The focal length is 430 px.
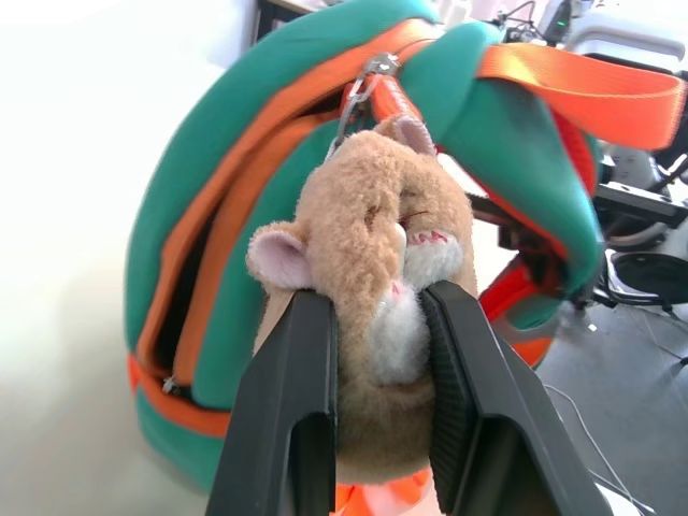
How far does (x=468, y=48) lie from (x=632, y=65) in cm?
7.8

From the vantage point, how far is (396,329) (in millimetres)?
76

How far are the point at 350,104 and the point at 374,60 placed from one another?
0.021 metres

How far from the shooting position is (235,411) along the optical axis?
0.062 m

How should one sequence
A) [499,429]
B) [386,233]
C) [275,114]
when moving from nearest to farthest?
[499,429], [386,233], [275,114]

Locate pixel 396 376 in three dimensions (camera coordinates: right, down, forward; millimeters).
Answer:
(9, 21, 74)

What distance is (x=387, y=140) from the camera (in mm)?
94

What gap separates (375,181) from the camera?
85 mm

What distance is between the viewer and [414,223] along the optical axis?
89 millimetres

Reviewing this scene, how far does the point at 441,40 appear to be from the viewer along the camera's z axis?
0.452 ft

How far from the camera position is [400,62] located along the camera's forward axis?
0.134 meters

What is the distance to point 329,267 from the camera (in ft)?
0.260

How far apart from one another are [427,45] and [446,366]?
0.368ft

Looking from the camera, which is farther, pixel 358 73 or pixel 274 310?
pixel 358 73

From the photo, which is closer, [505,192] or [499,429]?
[499,429]

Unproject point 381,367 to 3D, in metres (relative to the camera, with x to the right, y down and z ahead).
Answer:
(0.006, 0.019, 0.074)

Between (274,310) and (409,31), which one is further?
(409,31)

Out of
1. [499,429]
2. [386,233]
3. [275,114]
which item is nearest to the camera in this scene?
[499,429]

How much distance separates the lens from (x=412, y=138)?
0.102m

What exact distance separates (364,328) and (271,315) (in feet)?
0.070

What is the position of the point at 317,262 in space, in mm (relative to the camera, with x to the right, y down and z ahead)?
(-5, 1, 81)
